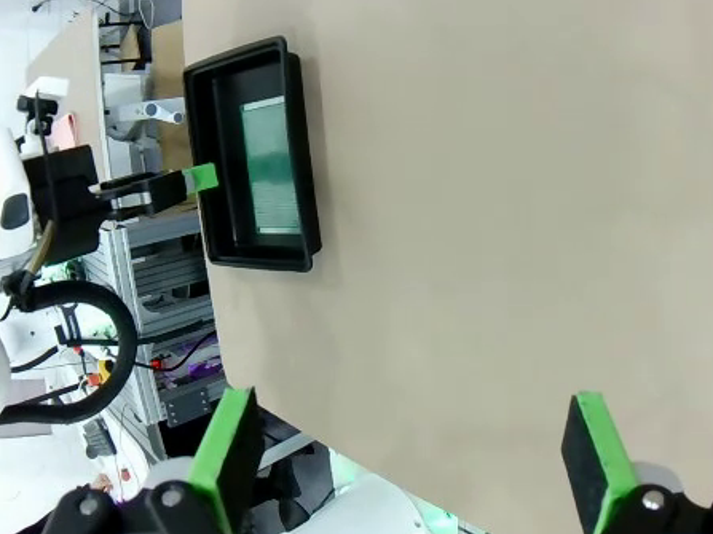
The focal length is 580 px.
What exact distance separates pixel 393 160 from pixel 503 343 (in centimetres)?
14.7

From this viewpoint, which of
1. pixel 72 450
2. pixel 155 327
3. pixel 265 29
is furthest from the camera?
pixel 72 450

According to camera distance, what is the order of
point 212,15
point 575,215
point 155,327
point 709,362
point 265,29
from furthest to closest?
point 155,327 > point 212,15 > point 265,29 > point 575,215 > point 709,362

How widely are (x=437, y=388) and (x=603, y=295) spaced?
6.28 inches

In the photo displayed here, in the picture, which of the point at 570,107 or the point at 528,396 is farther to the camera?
the point at 528,396

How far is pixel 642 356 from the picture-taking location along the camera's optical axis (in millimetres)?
285

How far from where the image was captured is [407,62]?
0.360 m

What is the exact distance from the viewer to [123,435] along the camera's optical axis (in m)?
1.726

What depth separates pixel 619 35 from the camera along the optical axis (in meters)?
0.249

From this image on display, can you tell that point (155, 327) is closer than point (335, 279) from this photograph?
No

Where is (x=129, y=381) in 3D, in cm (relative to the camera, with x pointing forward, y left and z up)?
(161.8, 68.9, -34.9)

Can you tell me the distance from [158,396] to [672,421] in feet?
5.248

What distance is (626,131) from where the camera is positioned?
0.858ft

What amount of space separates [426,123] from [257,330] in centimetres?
32.5

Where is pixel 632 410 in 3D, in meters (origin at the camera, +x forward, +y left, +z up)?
(0.296, -0.158, -0.085)

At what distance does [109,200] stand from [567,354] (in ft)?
1.167

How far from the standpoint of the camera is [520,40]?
293 millimetres

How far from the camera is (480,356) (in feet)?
1.230

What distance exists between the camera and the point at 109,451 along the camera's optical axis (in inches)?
76.26

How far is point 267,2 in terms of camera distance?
1.502 ft

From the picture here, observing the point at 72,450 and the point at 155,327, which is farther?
the point at 72,450

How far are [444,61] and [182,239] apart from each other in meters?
2.081

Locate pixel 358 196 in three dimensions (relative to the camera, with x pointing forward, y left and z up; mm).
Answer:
(428, -1, 53)
